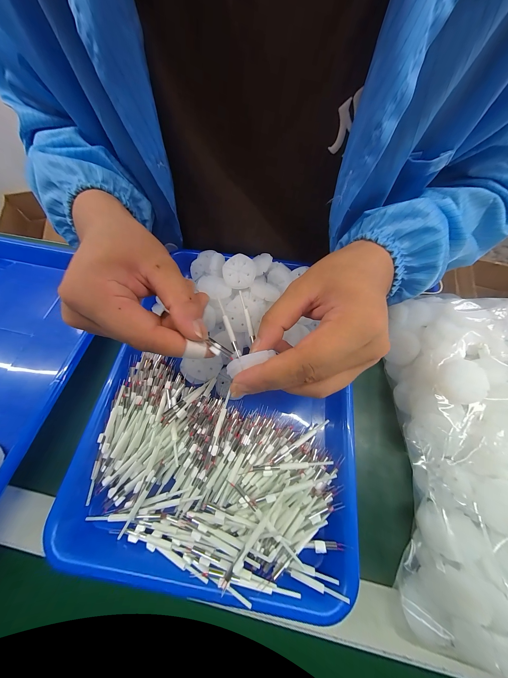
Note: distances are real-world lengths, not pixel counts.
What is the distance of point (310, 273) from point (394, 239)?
0.267 feet

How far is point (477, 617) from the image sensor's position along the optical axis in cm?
14.8

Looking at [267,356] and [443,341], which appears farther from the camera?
[443,341]

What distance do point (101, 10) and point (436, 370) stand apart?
1.149 feet

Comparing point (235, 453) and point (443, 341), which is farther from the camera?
point (443, 341)

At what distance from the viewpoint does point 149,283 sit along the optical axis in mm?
151

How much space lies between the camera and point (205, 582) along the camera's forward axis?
0.155 meters

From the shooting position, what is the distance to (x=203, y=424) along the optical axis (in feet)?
0.656

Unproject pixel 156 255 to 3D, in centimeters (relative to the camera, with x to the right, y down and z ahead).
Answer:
(-7.0, -6.1, 15.5)

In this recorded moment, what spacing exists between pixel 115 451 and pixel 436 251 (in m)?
0.321

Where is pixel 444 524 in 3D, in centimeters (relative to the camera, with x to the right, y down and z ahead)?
(14.6, 14.2, 16.5)

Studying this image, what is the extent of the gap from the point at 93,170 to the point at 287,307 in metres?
0.211

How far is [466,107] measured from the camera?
5.89 inches

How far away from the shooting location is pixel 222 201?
0.775 ft

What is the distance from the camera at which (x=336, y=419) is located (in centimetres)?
21.2

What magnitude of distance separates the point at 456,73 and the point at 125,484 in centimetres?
38.2

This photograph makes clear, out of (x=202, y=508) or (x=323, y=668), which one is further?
(x=323, y=668)

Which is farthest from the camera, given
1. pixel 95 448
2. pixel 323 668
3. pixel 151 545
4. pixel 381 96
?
pixel 323 668

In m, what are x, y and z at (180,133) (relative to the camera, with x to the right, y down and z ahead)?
(-0.065, -0.182, 0.190)

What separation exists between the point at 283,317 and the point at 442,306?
19.8cm

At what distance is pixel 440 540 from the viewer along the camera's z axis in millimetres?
164

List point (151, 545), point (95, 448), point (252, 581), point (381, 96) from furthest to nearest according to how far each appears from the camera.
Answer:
1. point (95, 448)
2. point (151, 545)
3. point (252, 581)
4. point (381, 96)

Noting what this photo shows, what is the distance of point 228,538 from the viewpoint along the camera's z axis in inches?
6.57
